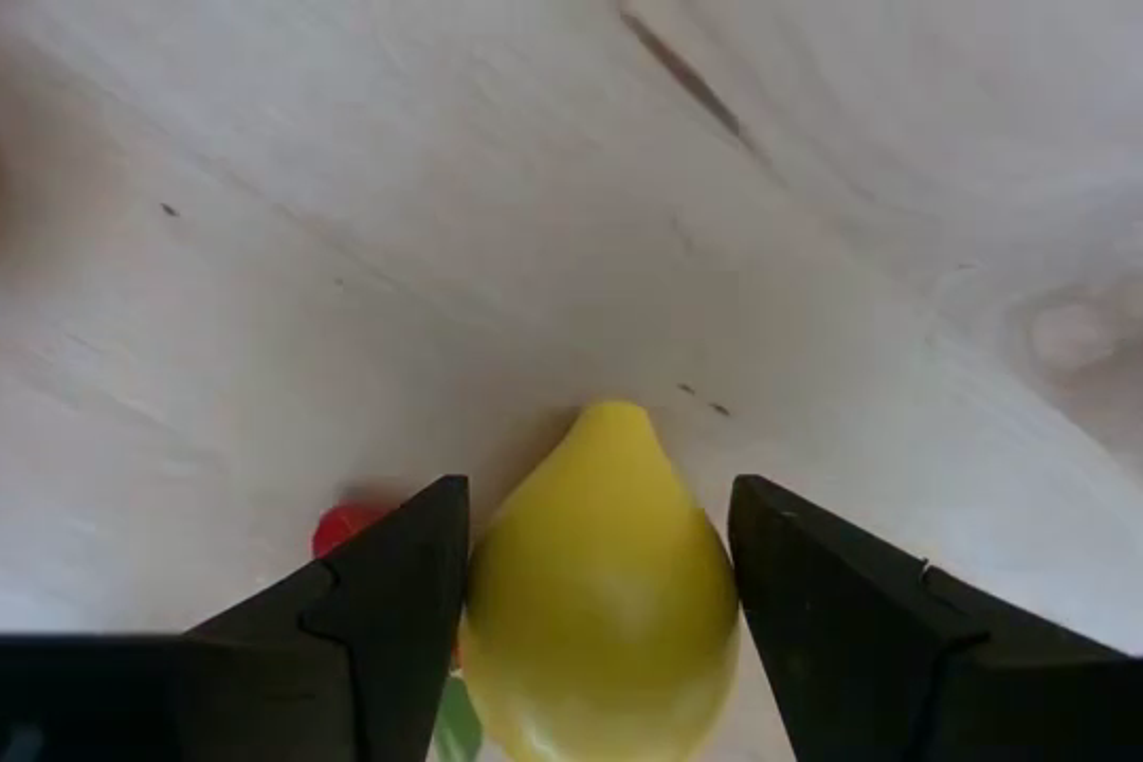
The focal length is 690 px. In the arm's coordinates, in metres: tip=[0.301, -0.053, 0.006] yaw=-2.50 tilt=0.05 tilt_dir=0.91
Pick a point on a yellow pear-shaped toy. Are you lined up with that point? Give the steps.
Yellow pear-shaped toy: pixel (600, 583)
Where the gripper would land: (605, 507)
Offset right in the picture ≈ -0.002 m
Offset up in the picture ≈ -0.002 m
Picture right, in the arm's axes = (cos(yaw), sin(yaw)) = (cos(-2.50), sin(-2.50)) = (-0.801, -0.598)
Picture up, in the arm's axes = (-sin(yaw), cos(yaw)) = (0.598, -0.801)
Move = offset right × picture right + offset up × picture up = -0.002 × (-0.801, -0.598) + (-0.002) × (0.598, -0.801) = (0.000, 0.003) m
Goal = tip + move = (0.301, -0.053) + (0.000, 0.003) = (0.301, -0.050) m
Length of the move = √(0.000² + 0.003²) = 0.003 m
Lined up (within 0.02 m)? 0.003 < 0.02, so yes
